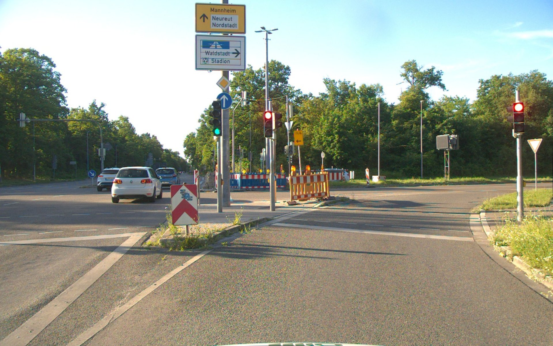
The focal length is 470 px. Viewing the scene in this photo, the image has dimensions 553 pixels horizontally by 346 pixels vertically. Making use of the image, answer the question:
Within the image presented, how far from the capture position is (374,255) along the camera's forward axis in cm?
818

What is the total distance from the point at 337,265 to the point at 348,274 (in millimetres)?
579

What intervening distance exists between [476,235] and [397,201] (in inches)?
355

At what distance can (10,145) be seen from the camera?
7048cm

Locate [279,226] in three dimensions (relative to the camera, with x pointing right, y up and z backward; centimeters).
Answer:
(-4, -132, -1151)

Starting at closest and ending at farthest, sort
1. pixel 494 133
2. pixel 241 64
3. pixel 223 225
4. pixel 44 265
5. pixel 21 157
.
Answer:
pixel 44 265, pixel 223 225, pixel 241 64, pixel 21 157, pixel 494 133

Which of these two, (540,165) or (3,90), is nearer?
(3,90)

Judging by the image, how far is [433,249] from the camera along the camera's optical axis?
350 inches

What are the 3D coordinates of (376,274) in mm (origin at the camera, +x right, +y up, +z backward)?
(1387, -1433, -6742)

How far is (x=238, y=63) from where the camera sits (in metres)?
16.6

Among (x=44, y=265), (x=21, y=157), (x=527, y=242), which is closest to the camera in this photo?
(x=44, y=265)

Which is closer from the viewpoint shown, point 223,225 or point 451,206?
point 223,225

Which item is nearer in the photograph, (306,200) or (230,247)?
(230,247)

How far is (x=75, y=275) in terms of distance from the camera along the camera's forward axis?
647cm

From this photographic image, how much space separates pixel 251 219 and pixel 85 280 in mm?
6090

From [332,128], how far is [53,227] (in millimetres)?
52502

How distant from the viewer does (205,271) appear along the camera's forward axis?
22.0 ft

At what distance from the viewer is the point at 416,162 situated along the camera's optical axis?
211ft

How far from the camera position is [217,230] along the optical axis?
9.75m

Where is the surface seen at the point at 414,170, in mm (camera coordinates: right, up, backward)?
(18324, 0, -64137)

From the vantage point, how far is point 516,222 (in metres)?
9.38

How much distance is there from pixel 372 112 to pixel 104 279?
68.3 m

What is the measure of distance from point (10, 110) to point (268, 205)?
64.5 metres
